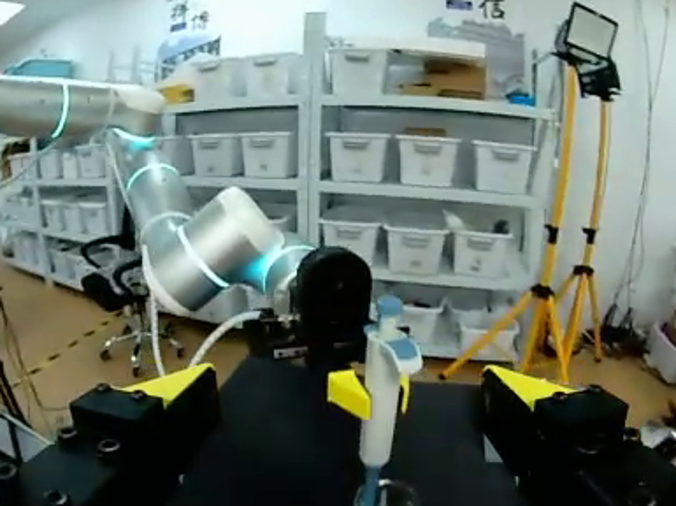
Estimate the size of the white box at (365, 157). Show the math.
Real size ≈ 25.4 cm
Endpoints: (330, 157), (385, 157)
Apparent size = 385 - 330 = 55 px
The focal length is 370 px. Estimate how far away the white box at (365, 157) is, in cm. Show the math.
Distance from the camera = focal length × real size / apparent size = 370 × 25.4 / 55 = 170.9 cm
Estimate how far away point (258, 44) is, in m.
2.15
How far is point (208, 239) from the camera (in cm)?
42.0
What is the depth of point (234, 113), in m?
2.19
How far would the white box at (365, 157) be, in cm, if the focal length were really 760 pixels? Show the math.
Distance from the camera = focal length × real size / apparent size = 760 × 25.4 / 55 = 351.0 cm
